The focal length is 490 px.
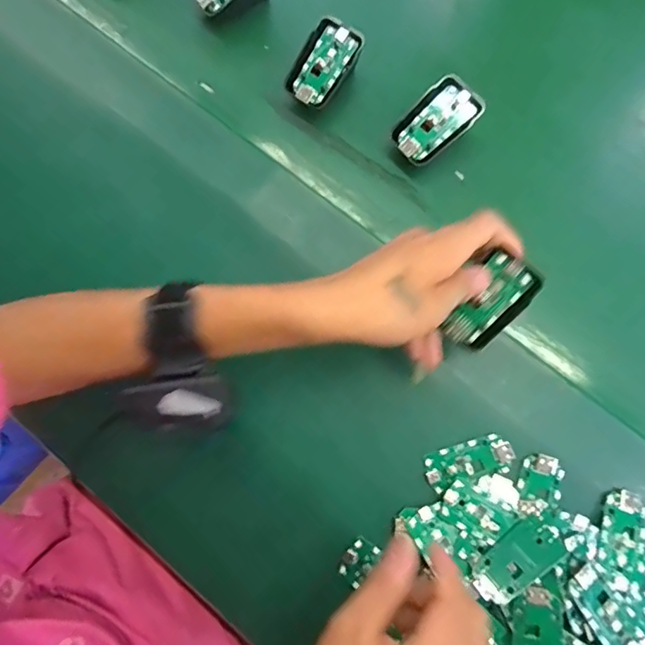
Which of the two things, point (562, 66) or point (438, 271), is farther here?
point (562, 66)

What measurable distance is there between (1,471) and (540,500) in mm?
613

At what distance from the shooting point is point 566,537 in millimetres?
349

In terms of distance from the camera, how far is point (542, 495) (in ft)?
1.21

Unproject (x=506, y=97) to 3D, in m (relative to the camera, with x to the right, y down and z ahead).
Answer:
(0.232, -0.284, 0.625)

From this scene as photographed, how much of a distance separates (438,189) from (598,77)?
335 millimetres

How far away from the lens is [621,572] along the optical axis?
1.156ft

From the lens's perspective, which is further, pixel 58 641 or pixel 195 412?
pixel 58 641

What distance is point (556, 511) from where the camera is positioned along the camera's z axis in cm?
36.2

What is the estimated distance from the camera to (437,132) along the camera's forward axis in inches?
15.85

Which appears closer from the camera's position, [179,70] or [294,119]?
[294,119]

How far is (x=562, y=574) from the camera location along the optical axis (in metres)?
0.34

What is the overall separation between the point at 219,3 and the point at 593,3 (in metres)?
0.42

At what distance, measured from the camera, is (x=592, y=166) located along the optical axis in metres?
0.64

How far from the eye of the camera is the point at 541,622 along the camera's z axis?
33.4 centimetres

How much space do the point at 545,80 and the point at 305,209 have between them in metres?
0.41

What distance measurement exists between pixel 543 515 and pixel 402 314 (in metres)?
0.19

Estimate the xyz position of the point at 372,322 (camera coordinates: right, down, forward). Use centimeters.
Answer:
(2.9, 0.0, 29.1)

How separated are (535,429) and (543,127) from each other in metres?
0.43

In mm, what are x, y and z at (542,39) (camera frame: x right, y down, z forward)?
(258, -333, 582)

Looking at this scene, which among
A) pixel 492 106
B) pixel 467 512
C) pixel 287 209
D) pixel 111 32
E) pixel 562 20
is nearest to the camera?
pixel 467 512

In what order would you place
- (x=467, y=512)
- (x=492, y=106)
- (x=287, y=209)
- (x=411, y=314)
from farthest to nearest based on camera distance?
(x=492, y=106)
(x=287, y=209)
(x=467, y=512)
(x=411, y=314)

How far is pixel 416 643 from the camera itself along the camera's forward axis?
0.845ft
